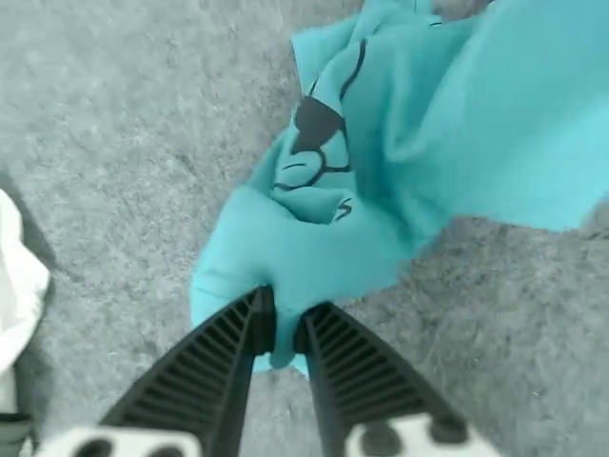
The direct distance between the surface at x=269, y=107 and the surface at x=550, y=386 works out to 23.0 centimeters.
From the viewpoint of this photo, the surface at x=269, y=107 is 26.0 centimeters away.
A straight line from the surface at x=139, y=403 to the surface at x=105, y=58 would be 25.1 centimeters long.
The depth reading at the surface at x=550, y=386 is 24.6 centimeters.
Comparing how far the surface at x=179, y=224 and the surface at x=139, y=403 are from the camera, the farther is the surface at x=179, y=224.
